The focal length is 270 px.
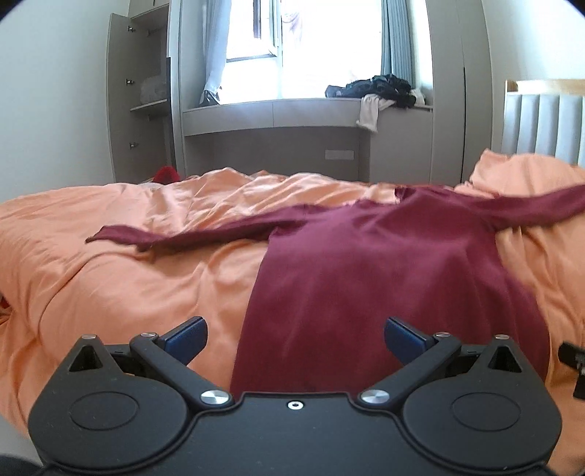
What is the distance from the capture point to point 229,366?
0.704ft

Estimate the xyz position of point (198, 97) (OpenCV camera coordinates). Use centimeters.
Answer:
(-81.3, -129.1, 188.2)

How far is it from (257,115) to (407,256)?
1.76 meters

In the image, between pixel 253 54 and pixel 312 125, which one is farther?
pixel 253 54

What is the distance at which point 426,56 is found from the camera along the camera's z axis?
147.7cm

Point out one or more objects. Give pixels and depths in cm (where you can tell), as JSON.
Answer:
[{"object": "open wardrobe", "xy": [142, 110], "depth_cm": 178.5}, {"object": "window bench", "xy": [292, 113]}, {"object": "rumpled orange duvet", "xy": [121, 278], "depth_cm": 29.0}]

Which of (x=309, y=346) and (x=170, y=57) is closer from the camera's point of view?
(x=309, y=346)

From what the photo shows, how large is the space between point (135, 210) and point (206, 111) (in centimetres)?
137.5

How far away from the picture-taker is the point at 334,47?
1992mm

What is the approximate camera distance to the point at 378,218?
40.7 cm

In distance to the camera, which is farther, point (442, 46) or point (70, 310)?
point (442, 46)

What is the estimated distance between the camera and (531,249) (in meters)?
0.36

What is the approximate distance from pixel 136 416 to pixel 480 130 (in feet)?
7.58

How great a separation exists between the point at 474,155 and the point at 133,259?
7.211 ft

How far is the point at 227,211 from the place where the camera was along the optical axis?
0.61 m

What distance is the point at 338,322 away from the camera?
23.2 centimetres

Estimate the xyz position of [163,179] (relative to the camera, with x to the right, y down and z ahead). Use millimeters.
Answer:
(-685, -388, 1256)

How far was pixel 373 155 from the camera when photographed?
1.76 m
